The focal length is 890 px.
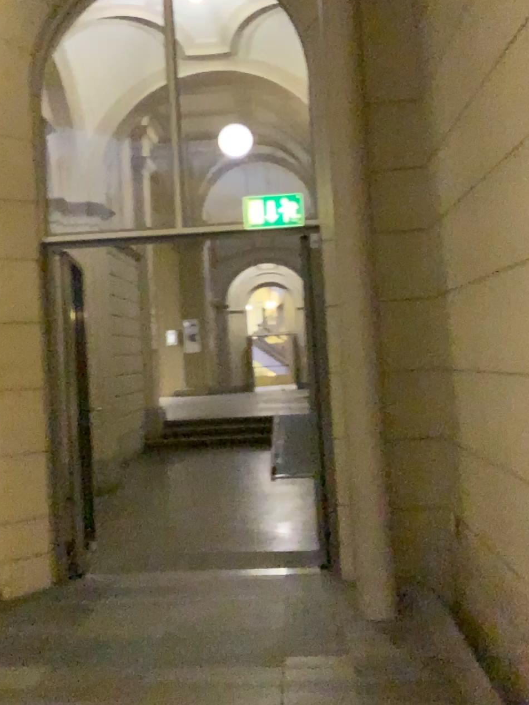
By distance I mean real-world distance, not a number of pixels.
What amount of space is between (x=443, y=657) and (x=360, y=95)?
2.80 meters

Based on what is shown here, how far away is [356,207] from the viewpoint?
183 inches

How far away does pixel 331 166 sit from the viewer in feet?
15.1

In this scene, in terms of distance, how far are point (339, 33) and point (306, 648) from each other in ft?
10.2

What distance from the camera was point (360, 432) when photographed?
4.61m

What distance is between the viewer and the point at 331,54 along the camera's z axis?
15.2 feet

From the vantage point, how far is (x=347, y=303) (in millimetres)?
4593

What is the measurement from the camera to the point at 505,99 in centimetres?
304

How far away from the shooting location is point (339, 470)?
15.3ft

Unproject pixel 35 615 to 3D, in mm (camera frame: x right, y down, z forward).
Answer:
(-1252, 1436, 4889)

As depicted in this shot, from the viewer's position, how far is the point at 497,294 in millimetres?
3378

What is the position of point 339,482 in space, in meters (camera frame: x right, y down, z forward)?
(0.39, 0.67, 4.68)

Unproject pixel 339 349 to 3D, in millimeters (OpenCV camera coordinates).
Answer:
(385, -19, 4604)

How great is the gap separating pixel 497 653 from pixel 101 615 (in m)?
2.12

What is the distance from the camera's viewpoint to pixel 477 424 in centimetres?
388
